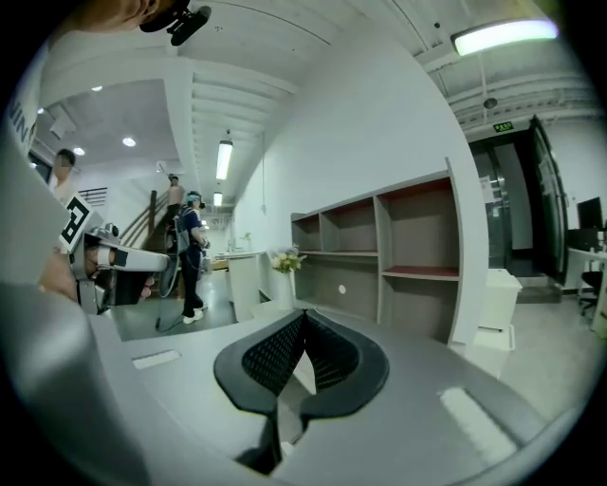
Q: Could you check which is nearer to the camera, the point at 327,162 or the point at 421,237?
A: The point at 421,237
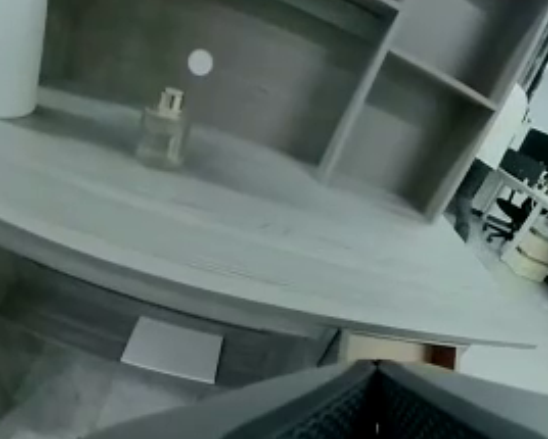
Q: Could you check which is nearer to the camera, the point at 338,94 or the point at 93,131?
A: The point at 93,131
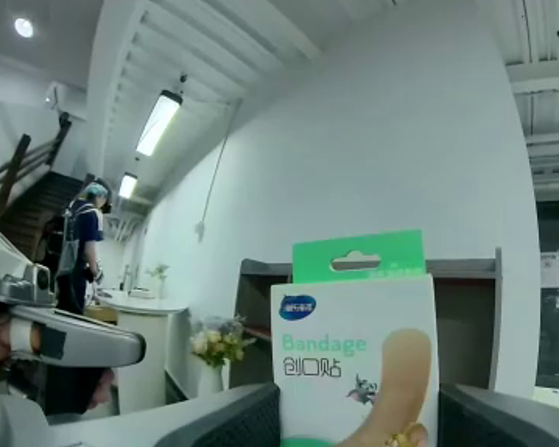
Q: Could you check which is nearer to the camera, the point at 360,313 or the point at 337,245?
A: The point at 360,313
